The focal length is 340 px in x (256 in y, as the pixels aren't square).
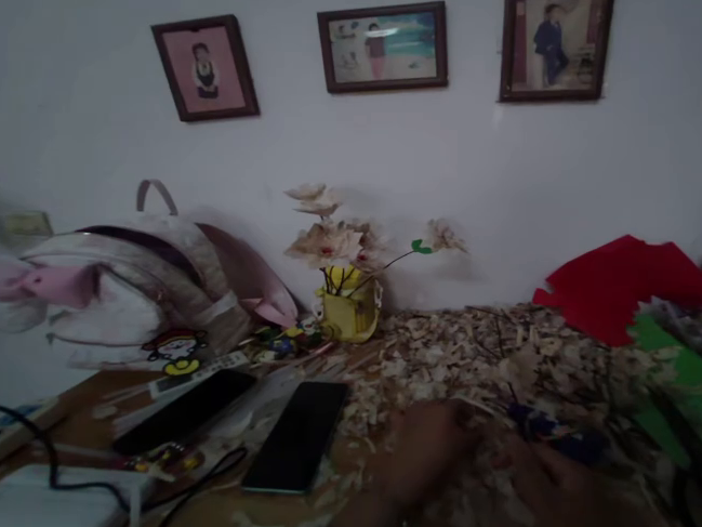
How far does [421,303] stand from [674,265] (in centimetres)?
47.3

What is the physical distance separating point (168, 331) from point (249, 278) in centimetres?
20.1

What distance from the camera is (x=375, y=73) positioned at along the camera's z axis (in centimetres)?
49.6

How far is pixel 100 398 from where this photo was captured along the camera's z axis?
1.980 ft

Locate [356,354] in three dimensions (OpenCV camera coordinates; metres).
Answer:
(0.016, 0.198, 0.619)

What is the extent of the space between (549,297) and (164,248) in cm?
66.5

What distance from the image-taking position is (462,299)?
26.38 inches

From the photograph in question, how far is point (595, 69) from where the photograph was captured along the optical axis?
389 mm

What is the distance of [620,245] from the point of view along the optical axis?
0.51 meters

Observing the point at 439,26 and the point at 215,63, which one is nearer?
the point at 439,26

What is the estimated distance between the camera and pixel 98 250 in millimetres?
524

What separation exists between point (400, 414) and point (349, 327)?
0.720ft

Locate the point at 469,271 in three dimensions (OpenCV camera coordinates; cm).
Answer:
(23.1, 2.3, 63.9)

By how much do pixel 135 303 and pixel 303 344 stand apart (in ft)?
0.82

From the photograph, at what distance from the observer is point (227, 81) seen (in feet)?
1.91

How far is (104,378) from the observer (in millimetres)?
633

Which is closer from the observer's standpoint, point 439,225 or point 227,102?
point 439,225

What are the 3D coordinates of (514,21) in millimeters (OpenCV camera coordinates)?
(234, -473, 394)

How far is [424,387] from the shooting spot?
506 millimetres

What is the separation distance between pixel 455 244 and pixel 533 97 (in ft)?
1.11
